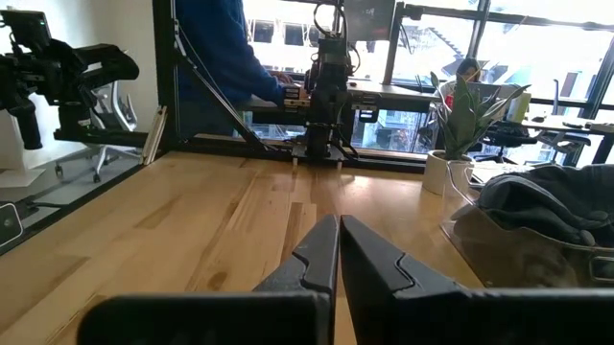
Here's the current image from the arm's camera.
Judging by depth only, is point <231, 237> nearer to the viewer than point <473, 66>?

Yes

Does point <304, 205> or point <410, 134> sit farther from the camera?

Point <410, 134>

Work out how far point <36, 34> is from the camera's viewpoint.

60.8 centimetres

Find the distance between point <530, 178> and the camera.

41.6 centimetres

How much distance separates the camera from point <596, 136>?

294.9 centimetres

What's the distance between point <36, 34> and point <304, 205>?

63.1 centimetres

